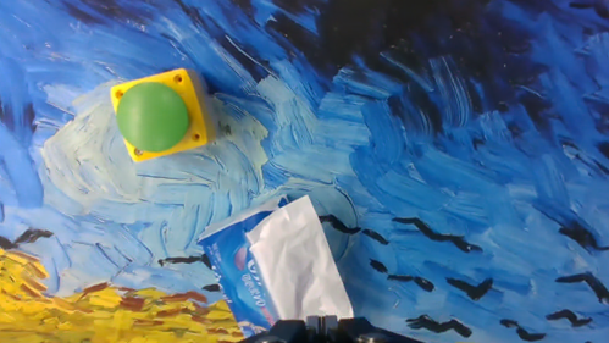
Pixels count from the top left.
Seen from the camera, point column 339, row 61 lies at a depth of 538 millimeters.
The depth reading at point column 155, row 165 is 560 millimeters.
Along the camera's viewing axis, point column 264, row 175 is 556 millimeters out.
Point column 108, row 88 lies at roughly 553 millimeters from the camera.
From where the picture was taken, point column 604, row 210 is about 545 millimeters away.
